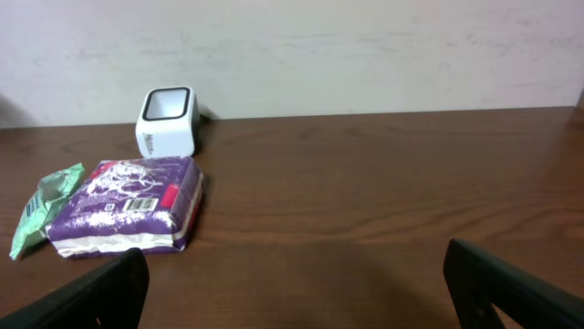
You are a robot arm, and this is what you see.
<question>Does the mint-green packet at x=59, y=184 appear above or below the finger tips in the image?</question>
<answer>Above.</answer>
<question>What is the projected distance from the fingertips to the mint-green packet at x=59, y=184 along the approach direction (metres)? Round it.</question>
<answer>0.25 metres.</answer>
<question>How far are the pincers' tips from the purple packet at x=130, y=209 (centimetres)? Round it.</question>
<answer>26 centimetres.</answer>
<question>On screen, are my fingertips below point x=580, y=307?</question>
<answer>No.</answer>
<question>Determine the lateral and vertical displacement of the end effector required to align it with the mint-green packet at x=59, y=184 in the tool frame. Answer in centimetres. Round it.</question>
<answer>Left 29 centimetres and down 10 centimetres.</answer>
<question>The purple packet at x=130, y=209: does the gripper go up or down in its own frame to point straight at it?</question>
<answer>Down.</answer>
